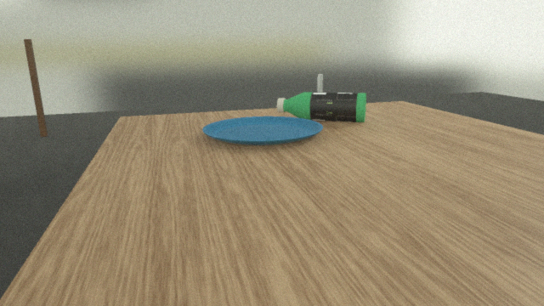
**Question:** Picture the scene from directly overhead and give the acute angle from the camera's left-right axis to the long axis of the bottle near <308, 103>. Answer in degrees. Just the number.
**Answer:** 16

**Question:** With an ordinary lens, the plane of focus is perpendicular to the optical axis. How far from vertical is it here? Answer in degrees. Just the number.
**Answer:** 15

